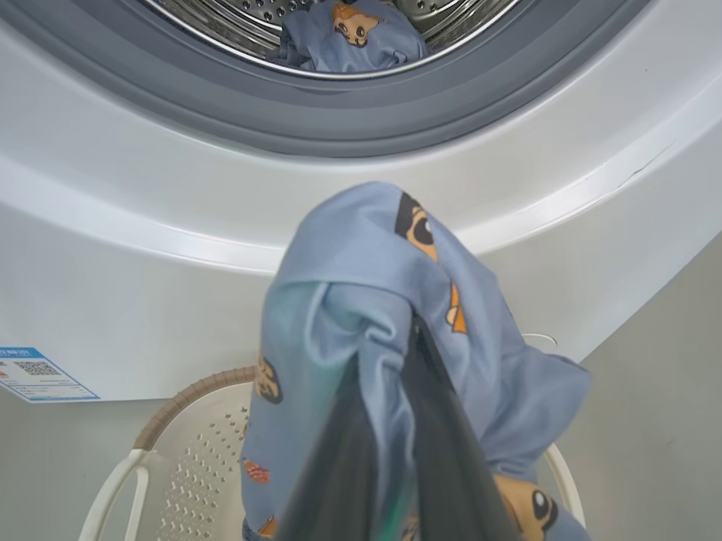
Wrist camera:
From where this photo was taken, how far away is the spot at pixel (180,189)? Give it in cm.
Approximately 21.3 cm.
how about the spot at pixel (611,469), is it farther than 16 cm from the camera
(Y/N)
Y.
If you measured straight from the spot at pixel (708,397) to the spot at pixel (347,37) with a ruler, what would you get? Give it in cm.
Approximately 60.6 cm.
